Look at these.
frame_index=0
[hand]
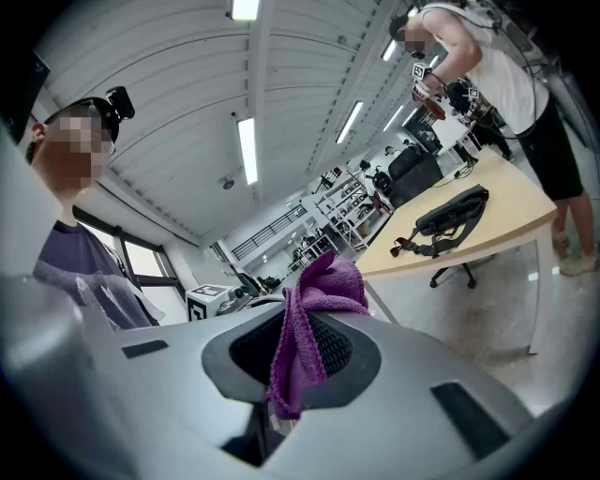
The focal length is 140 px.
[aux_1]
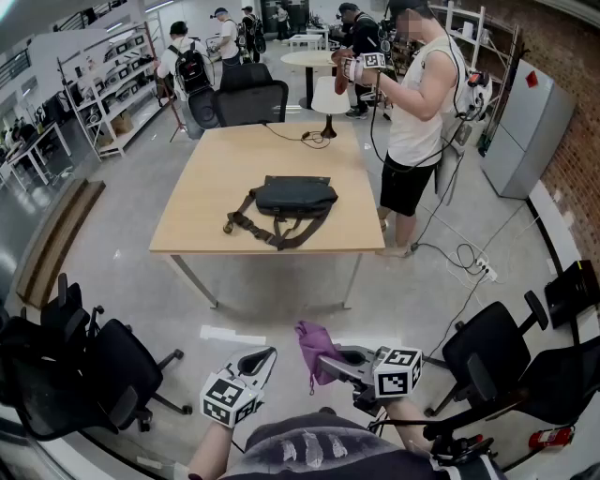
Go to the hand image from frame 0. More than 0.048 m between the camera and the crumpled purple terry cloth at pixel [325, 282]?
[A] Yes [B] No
[A] Yes
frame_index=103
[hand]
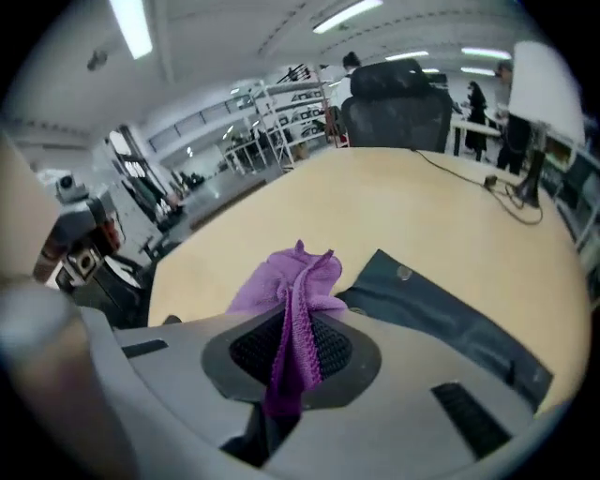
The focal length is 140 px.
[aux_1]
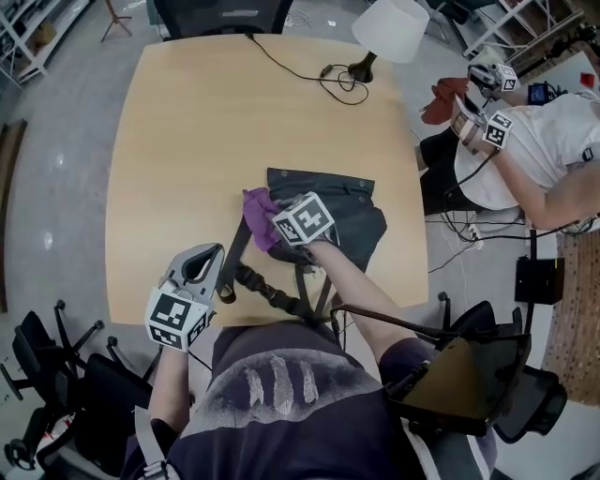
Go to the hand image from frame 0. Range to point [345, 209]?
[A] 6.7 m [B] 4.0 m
[B] 4.0 m
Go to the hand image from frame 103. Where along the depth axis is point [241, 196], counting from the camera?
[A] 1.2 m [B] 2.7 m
[B] 2.7 m
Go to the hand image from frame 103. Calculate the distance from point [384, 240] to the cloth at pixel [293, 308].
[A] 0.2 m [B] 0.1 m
[A] 0.2 m
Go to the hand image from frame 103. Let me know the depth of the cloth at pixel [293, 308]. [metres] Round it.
0.1 m.
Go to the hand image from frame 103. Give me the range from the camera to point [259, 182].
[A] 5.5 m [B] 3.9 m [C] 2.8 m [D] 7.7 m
[C] 2.8 m
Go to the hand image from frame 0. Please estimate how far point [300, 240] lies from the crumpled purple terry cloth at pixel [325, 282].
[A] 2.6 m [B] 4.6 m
[B] 4.6 m
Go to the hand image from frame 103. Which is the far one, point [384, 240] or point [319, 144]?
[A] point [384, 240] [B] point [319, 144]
[B] point [319, 144]
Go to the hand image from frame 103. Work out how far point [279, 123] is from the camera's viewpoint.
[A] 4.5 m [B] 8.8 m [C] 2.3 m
[C] 2.3 m
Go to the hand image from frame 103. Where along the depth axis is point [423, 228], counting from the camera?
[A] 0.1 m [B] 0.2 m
[B] 0.2 m
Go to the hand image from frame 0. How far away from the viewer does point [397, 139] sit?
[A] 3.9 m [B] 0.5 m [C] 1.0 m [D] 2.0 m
[A] 3.9 m
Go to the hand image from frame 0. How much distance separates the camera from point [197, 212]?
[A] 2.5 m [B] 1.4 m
[A] 2.5 m
